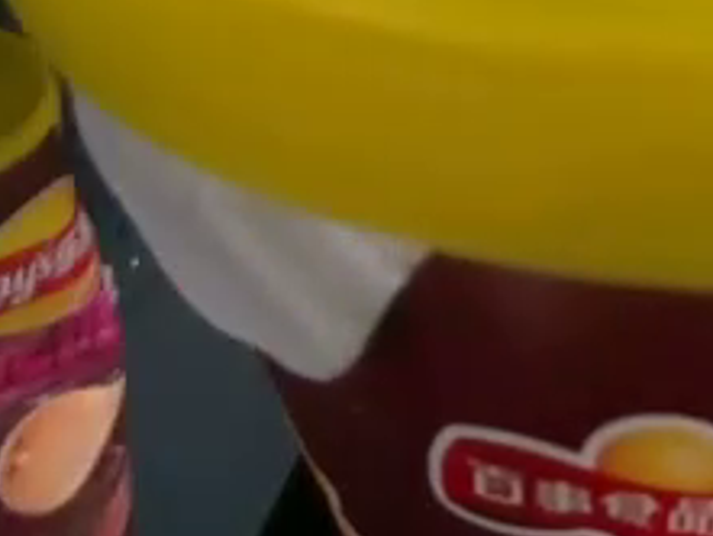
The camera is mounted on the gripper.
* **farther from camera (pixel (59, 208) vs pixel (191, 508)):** pixel (191, 508)
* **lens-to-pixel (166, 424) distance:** 45.5cm
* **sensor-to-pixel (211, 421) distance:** 45.8cm
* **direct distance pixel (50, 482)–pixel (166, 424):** 12.7cm
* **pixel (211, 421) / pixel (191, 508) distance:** 4.9cm
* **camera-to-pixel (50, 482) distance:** 32.9cm
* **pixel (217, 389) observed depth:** 47.3cm
